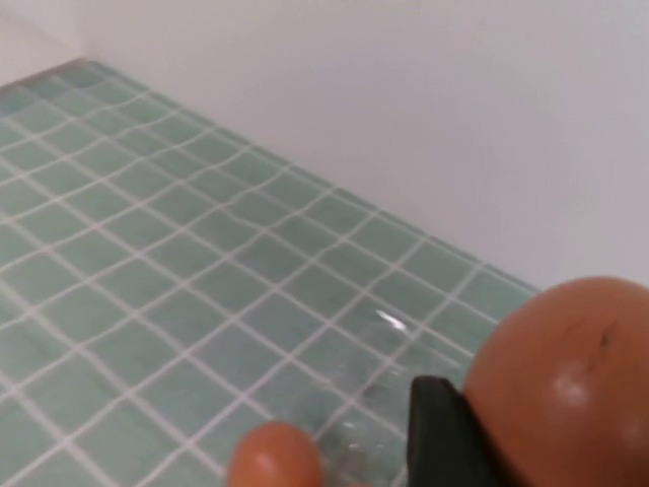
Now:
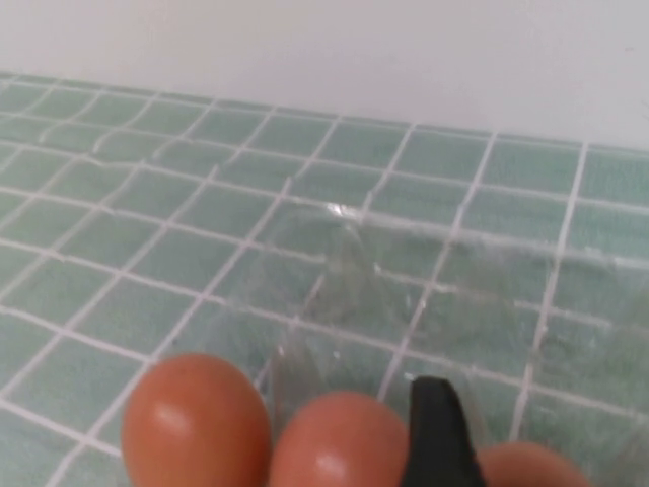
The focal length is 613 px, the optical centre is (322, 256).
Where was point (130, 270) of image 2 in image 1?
[240, 318]
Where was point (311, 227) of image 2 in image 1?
[382, 327]
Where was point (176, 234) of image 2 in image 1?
[280, 298]
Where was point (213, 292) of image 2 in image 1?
[298, 357]
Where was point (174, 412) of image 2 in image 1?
[275, 461]
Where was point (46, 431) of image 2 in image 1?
[162, 428]
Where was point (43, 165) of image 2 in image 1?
[190, 204]
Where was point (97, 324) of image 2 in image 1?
[210, 355]
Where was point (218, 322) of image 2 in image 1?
[296, 383]
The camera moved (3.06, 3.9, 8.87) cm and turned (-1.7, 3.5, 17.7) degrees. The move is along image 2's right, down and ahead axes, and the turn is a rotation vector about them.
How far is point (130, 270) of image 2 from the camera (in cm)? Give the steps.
Match in image 1: (240, 318)
Lens distortion: small
With the camera's turn undone = (240, 318) rotated by (1.7, -3.5, -17.7) degrees = (223, 328)
Shift in x = 223 - 130 = 93 px
Pixels from centre = 223 - 322 = -99 px
Depth = (focal length · move right - pixels from centre · move ahead) / shift = (613 · 3.06 - (-99) · 8.87) / 93 = (1875.78 - (-878.13)) / 93 = 2753.91 / 93 = 29.6 cm
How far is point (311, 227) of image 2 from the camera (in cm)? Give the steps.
Match in image 1: (382, 327)
Lens distortion: small
With the camera's turn undone = (382, 327) rotated by (1.7, -3.5, -17.7) degrees = (361, 293)
Shift in y = 293 - 227 = 66 px
Pixels from centre = 293 - 256 = 37 px
Depth = (focal length · move down - pixels from centre · move ahead) / shift = (613 · 3.9 - 37 · 8.87) / 66 = (2390.7 - 328.19) / 66 = 2062.51 / 66 = 31.3 cm
